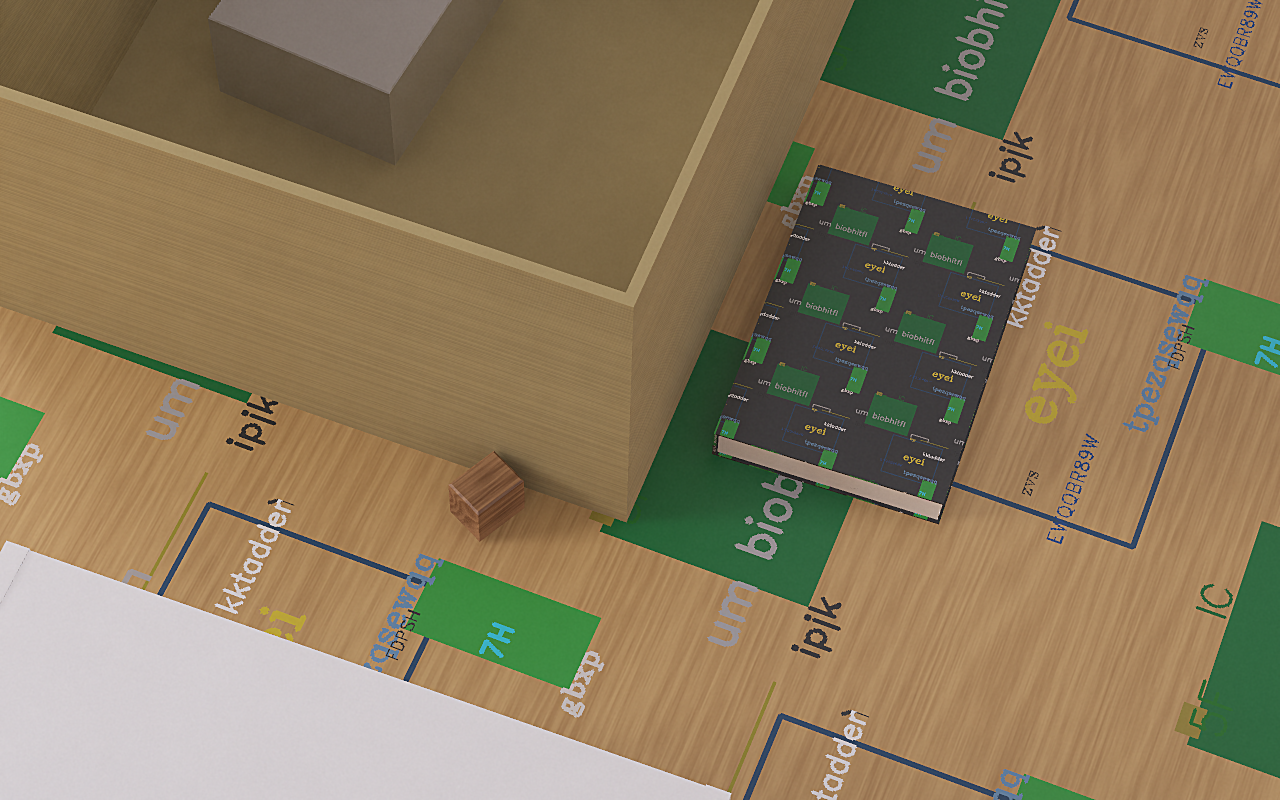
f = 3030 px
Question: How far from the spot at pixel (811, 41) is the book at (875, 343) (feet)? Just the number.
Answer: 0.6

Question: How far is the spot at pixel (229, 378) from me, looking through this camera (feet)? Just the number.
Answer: 5.6

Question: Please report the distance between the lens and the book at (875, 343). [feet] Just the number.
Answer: 5.6

